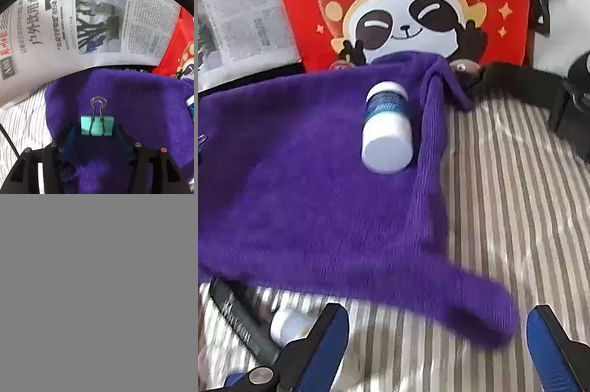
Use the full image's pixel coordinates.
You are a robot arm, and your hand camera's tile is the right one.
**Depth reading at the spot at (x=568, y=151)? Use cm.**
It's roughly 24.1 cm from the lens.

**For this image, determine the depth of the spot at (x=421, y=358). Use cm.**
Roughly 16.0 cm from the viewpoint.

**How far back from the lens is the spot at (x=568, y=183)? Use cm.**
I'd say 22.1 cm.

